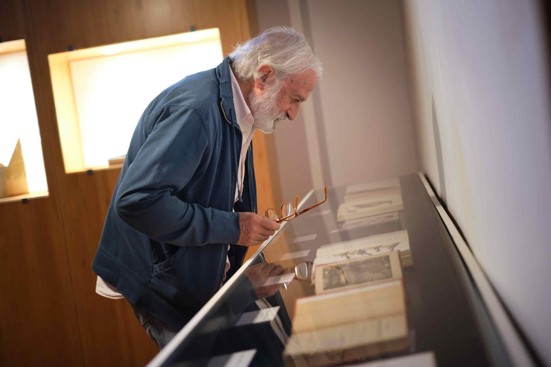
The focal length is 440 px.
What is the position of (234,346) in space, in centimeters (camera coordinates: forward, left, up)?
(63, 6, -23)

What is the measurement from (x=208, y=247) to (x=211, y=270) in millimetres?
71

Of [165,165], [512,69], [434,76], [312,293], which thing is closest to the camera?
[512,69]

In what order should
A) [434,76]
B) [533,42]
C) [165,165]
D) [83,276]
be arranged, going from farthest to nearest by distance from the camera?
[83,276]
[434,76]
[165,165]
[533,42]

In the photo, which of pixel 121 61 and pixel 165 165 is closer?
pixel 165 165

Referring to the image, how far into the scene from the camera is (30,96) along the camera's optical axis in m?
2.88

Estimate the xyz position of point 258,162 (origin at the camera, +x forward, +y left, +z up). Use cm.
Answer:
(260, 10, 12)

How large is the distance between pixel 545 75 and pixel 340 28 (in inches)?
112

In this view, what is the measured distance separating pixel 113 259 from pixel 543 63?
4.20ft

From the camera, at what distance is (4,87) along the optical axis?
9.55ft

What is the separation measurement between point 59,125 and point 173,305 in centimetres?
177

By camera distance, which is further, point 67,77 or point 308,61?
point 67,77

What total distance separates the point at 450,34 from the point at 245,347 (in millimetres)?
705

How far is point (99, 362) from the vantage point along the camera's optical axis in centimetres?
276

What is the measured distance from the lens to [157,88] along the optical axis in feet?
9.19

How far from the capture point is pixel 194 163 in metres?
1.16

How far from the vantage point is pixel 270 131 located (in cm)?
158

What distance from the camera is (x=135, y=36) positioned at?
255cm

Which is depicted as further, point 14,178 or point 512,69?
point 14,178

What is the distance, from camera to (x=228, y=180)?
133cm

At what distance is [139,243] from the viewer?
52.7 inches

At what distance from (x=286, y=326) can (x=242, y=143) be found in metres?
0.82

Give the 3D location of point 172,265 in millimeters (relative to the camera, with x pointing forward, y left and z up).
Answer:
(1297, 303, -240)
